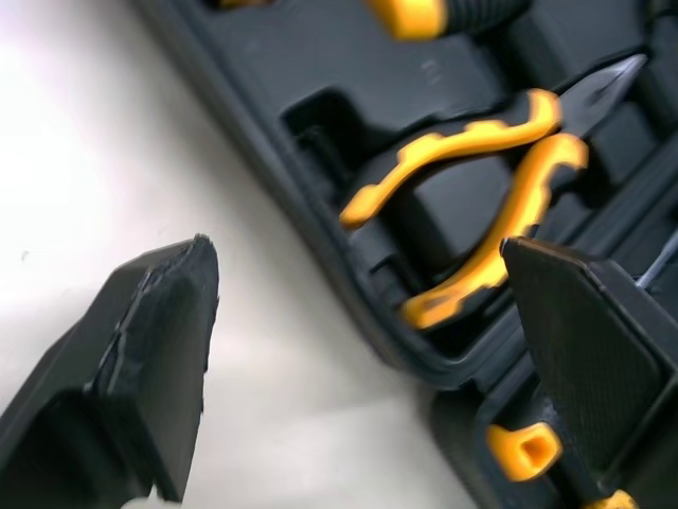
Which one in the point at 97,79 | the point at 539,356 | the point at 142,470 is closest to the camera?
the point at 142,470

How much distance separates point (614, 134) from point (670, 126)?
29mm

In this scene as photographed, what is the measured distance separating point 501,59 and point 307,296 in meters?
0.12

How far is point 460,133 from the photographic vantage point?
5.26 inches

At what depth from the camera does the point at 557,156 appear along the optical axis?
0.14 meters

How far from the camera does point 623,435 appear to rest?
0.206ft

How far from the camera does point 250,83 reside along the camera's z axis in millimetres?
115

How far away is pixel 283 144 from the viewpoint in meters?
0.12

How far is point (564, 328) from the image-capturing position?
75mm

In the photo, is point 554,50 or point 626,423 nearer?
point 626,423

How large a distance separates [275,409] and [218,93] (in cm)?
9.1

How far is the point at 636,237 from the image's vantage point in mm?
155

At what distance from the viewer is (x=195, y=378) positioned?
0.08 metres

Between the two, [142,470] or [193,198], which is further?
[193,198]

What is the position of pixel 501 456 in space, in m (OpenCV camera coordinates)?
(0.052, 0.065, 0.132)

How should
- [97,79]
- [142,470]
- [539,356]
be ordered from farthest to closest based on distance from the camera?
1. [97,79]
2. [539,356]
3. [142,470]

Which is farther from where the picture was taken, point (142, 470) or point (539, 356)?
point (539, 356)

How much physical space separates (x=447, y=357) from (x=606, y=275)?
0.220 ft

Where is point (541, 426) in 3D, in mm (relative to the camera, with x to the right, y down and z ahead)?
(64, 55, 129)

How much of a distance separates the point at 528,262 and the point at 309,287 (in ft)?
0.21

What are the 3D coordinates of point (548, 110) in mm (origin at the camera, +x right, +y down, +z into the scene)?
(74, -50, 145)

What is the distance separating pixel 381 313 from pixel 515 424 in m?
0.06

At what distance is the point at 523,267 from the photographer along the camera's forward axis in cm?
8.7
